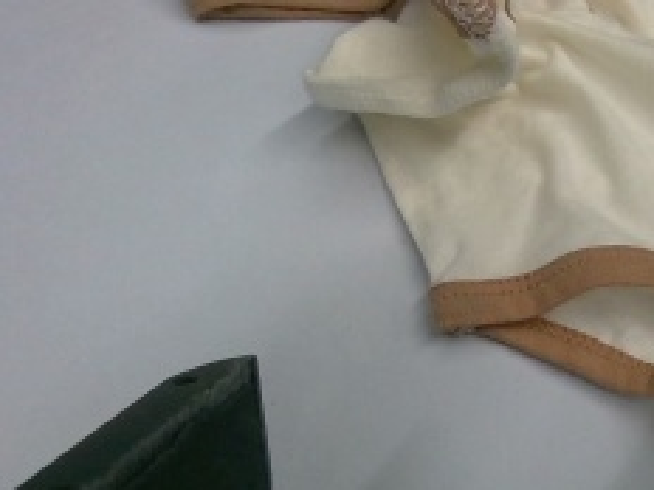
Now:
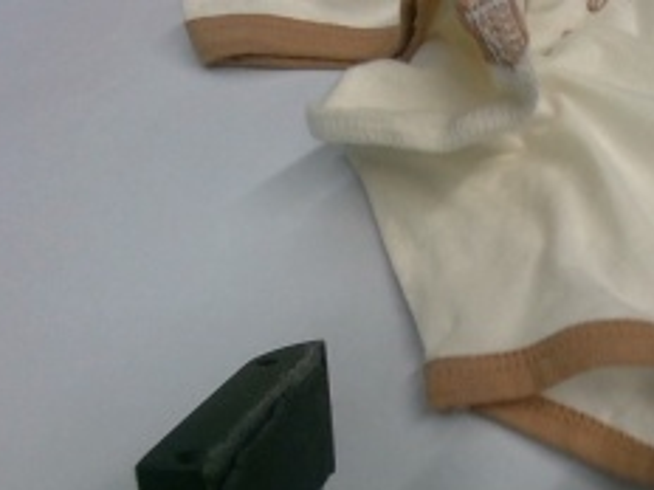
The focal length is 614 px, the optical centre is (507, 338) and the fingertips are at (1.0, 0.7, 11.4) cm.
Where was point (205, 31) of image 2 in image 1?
out of view
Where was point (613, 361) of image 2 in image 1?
[612, 283]
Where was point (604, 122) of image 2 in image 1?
[596, 68]
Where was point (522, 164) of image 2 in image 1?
[517, 108]
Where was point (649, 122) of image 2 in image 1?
[640, 65]
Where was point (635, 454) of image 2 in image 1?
[635, 371]
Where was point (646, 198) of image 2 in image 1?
[640, 137]
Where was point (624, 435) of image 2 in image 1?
[624, 354]
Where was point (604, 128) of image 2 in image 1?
[596, 73]
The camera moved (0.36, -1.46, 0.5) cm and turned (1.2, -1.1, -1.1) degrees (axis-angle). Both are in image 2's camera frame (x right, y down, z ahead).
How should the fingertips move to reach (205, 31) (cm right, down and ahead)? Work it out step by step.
In image 1: out of view, so can't triangulate
Depth by eye: about 18.3 cm
Right of the camera = (x - centre x) * depth / focal length = (205 - 507) * 18.3 / 614 = -9.0 cm
Down from the camera = (y - centre y) * depth / focal length = (31 - 338) * 18.3 / 614 = -9.2 cm
From the fingertips = (right, down, depth) - fingertips = (-9.0, -9.2, 18.3) - (1.0, 0.7, 11.4) = (-10.0, -9.9, 6.9) cm
If I closed now, would that point be between the fingertips? no
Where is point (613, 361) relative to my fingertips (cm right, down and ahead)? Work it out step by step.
In image 1: (612, 283)
Lens distortion: small
Without the rotation = (612, 283) rotated by (-1.2, 1.1, 1.1) degrees = (625, 298)
Parallax in y = 298 - 361 = -63 px
Pixels from centre = 298 - 338 = -40 px
Depth = (focal length * move down - pixels from centre * move ahead) / parallax = (614 * (-1.46) - (-40) * 0.5) / (-63) = (-896.44 - (-20)) / (-63) = -876.44 / (-63) = 13.9 cm
Right of the camera = (x - centre x) * depth / focal length = (613 - 507) * 13.9 / 614 = 2.4 cm
Down from the camera = (y - centre y) * depth / focal length = (361 - 338) * 13.9 / 614 = 0.5 cm
From the fingertips = (right, down, depth) - fingertips = (2.4, 0.5, 13.9) - (1.0, 0.7, 11.4) = (1.4, -0.2, 2.5) cm
If I closed now, would that point be between the fingertips? no
